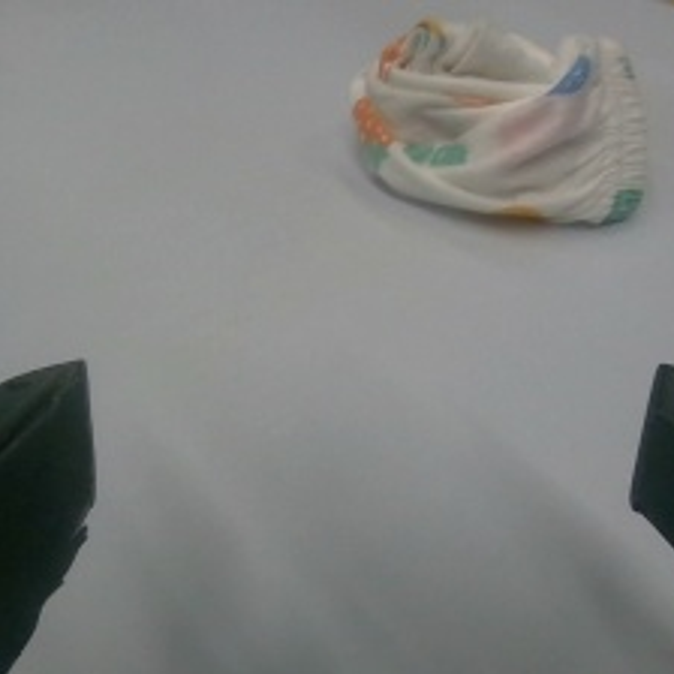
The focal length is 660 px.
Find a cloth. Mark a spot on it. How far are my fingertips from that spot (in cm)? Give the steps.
Where the fingertips would meet: pixel (348, 398), depth ≈ 11.2 cm
Cloth: pixel (497, 124), depth ≈ 21.4 cm
Forward = object depth - fingertip depth = 21.4 - 11.2 = 10.2 cm
Right of the fingertips ≈ 5.7 cm
Down from the fingertips ≈ -8.4 cm
Total distance = √(forward² + right² + down²) = √(10.2² + 5.7² + (-8.4)²) = 14.4 cm
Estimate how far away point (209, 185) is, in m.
0.247
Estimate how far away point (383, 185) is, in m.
0.249
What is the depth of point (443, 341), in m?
0.195
